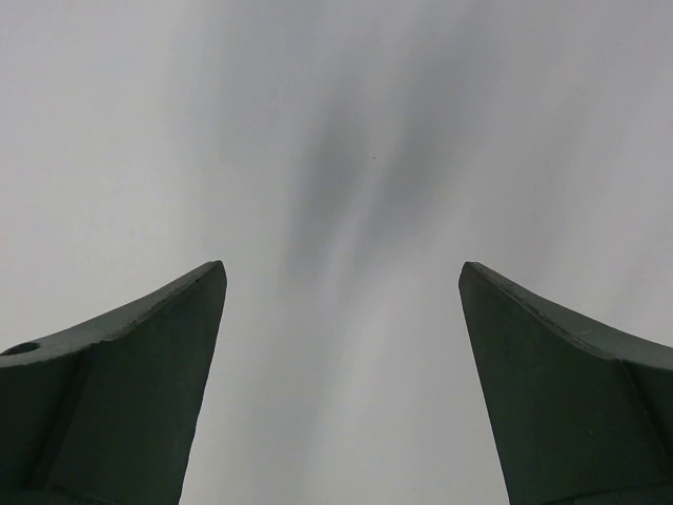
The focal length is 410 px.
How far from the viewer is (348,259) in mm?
257

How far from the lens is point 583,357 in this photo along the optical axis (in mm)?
75

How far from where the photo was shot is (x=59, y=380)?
6.3cm

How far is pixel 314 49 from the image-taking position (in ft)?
0.832

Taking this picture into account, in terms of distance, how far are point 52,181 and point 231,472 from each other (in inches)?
8.96

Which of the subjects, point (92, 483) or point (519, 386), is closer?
point (92, 483)

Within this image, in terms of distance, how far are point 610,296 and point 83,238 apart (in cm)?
33.9

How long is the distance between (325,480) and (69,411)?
24.1cm

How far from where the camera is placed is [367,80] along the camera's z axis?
25.2 cm

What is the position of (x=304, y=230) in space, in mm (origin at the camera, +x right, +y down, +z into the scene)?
(-23, -15, 258)

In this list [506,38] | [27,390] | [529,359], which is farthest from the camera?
[506,38]

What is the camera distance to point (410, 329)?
0.259 m

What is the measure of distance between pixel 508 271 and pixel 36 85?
0.325 meters

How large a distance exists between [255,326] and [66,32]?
224 millimetres

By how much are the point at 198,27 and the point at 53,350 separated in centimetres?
25.1

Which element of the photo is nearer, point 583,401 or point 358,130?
point 583,401

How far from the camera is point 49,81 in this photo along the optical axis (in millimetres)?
264

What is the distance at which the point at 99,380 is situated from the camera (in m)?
0.073

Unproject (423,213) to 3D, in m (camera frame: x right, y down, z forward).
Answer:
(0.050, -0.026, 0.253)

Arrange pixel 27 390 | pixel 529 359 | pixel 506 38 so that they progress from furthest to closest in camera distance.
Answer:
1. pixel 506 38
2. pixel 529 359
3. pixel 27 390

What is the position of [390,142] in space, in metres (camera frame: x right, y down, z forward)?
(0.030, -0.069, 0.253)

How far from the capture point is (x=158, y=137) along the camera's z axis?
26.2 centimetres

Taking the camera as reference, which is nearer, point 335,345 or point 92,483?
point 92,483
